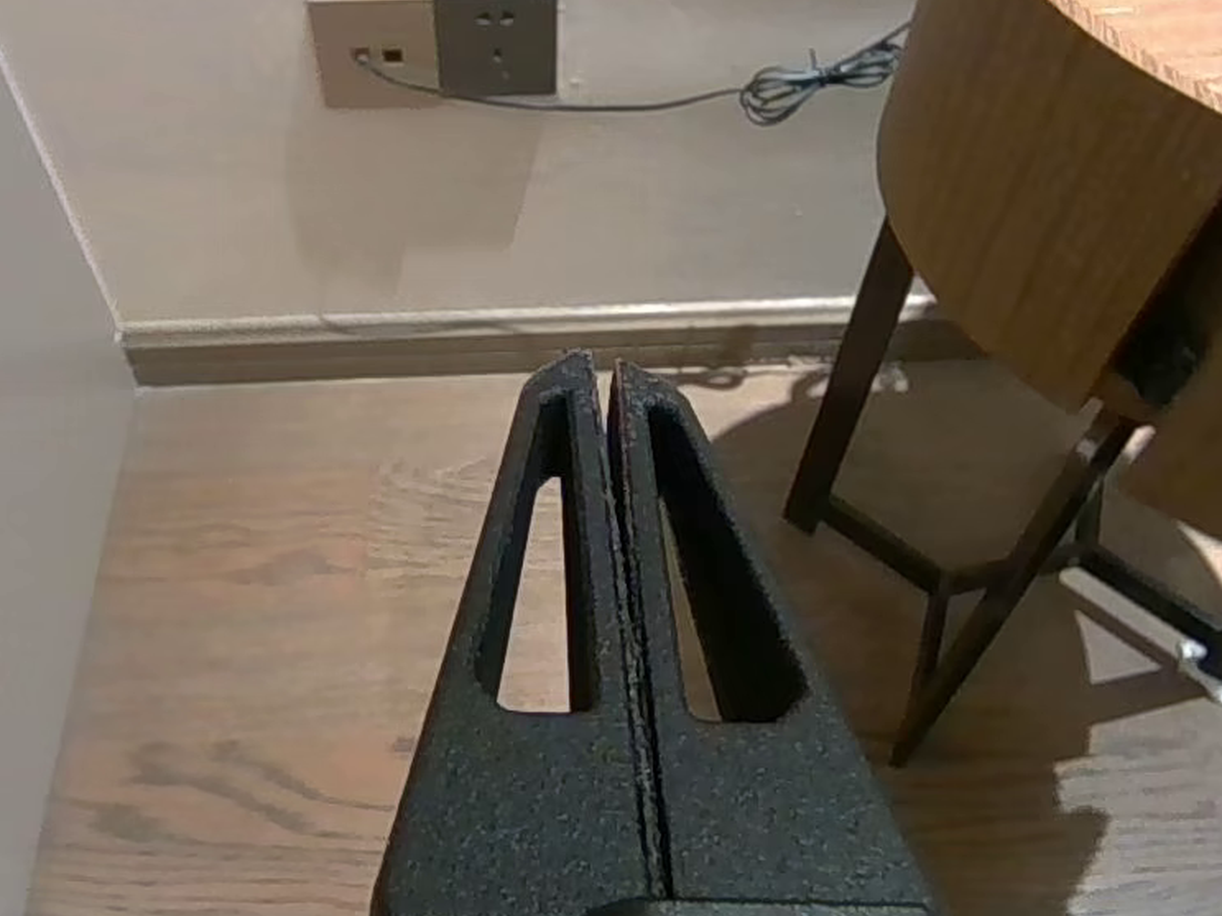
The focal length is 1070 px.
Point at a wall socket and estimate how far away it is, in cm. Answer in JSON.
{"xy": [466, 37], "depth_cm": 75.7}
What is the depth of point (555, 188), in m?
0.88
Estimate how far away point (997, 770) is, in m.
0.81
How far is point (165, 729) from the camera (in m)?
0.83
